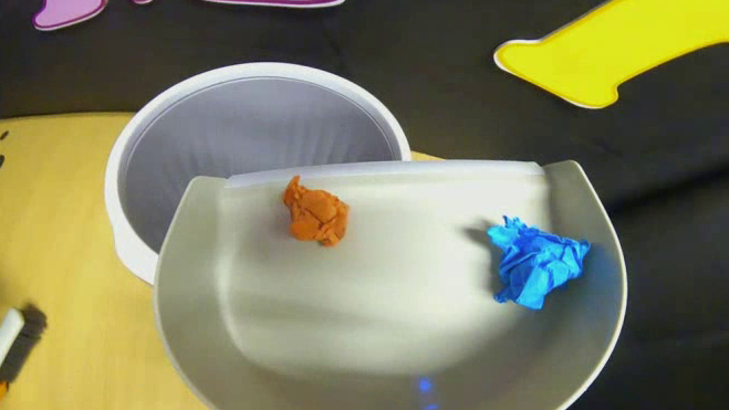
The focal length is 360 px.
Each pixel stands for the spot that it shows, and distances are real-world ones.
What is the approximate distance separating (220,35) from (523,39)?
0.970 feet

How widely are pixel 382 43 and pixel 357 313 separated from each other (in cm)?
29.2

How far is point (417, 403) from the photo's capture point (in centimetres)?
13.1

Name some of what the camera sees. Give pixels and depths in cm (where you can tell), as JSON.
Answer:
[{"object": "grey-white dustpan", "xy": [371, 335], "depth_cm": 15.6}, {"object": "garbage bin", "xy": [238, 130]}, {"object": "blue paper ball", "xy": [534, 260]}, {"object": "broom", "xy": [0, 340]}, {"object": "orange paper ball", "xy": [315, 213], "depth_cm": 18.0}]

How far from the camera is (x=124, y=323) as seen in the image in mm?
360

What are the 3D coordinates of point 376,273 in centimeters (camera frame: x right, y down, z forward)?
(0.6, 3.8, 17.2)

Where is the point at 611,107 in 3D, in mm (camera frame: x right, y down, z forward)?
(269, -144, 319)

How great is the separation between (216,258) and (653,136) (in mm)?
482

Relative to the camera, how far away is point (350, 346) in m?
0.153

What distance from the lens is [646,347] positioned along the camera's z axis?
16.90 inches

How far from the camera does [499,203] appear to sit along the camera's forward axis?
184 mm

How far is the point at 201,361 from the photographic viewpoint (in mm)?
126

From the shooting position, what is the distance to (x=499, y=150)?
471 millimetres

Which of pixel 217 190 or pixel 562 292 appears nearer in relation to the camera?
pixel 562 292

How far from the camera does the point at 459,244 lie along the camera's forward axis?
0.176 metres

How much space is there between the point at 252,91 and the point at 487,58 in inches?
8.76

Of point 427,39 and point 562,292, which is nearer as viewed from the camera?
point 562,292

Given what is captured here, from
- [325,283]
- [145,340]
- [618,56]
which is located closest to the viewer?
[325,283]
